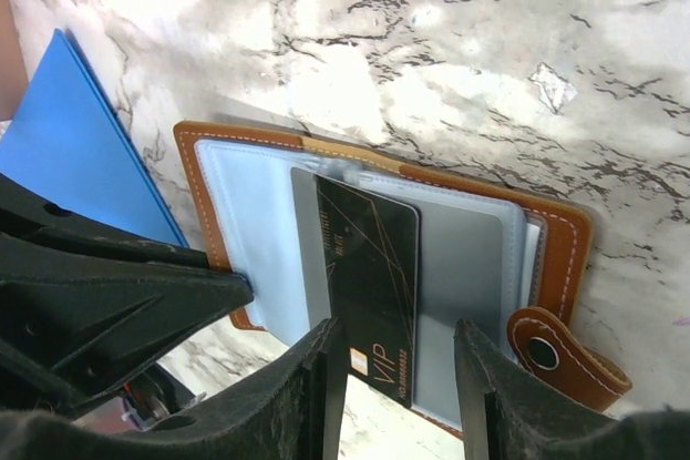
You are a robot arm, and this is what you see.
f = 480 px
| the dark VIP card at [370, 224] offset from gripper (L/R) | 0.9cm left |
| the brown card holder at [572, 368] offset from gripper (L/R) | 4.6cm right |
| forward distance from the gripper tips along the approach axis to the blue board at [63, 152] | 16.6cm |
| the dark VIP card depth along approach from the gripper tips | 2.7cm |
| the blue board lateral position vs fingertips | 21.6cm left |
